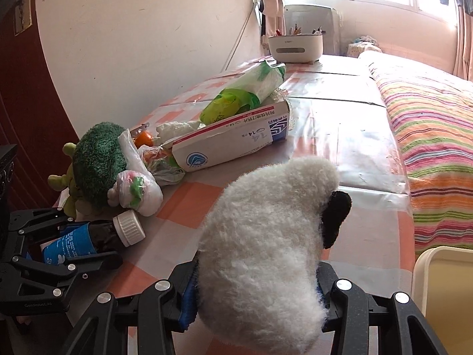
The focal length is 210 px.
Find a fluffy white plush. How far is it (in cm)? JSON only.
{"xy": [261, 245], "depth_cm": 7.2}
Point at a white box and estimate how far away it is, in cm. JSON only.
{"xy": [225, 140], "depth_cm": 20.6}
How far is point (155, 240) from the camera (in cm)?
17.4
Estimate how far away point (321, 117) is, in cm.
29.0
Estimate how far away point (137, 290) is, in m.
0.139
